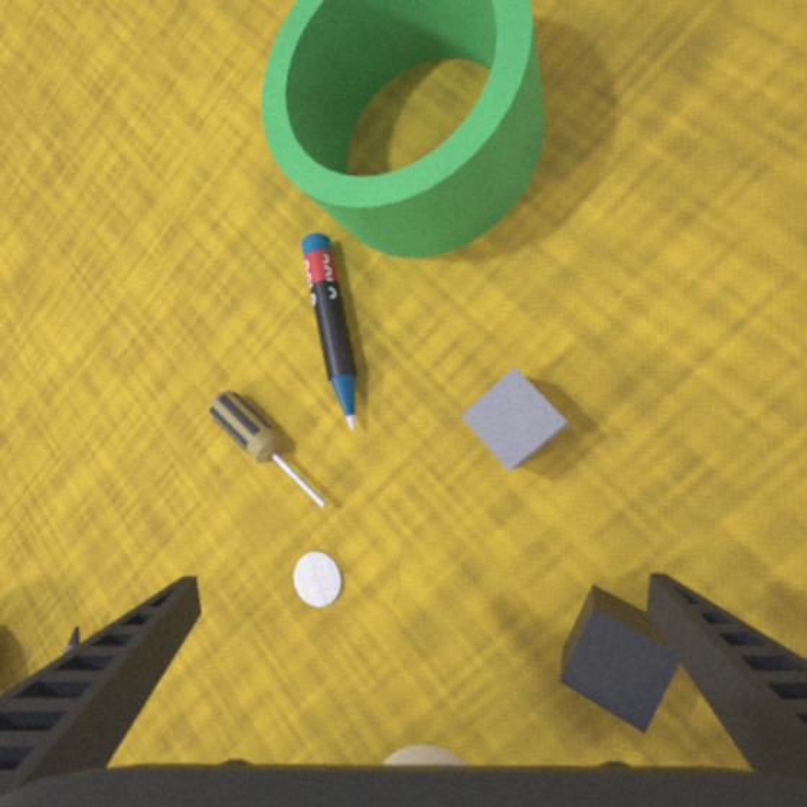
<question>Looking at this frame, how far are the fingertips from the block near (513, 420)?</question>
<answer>0.073 metres away.</answer>
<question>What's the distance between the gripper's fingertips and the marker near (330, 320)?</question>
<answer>About 0.127 metres straight-line.</answer>
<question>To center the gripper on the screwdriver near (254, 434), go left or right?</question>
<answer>Left, as far as I can tell.</answer>
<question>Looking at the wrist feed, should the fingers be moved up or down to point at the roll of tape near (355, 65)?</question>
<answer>Shift up.</answer>
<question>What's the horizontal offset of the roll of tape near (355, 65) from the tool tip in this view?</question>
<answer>0.027 metres left, more or less.</answer>
